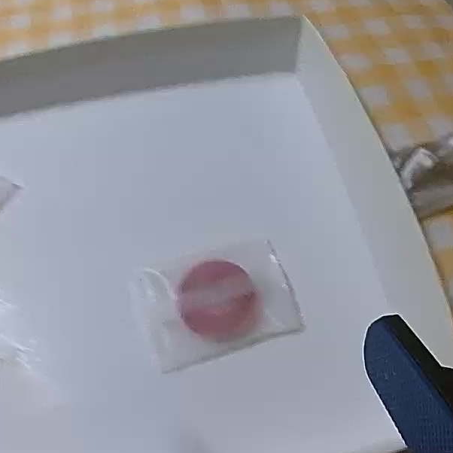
**Question:** To group a napkin with the white tray @ [299, 38], which side of the photo, right or left, should it be placed on?
**Answer:** right

**Question:** If the left and right halves of the photo were swapped, would the part of the white tray @ [299, 38] end up in the left half?
**Answer:** yes

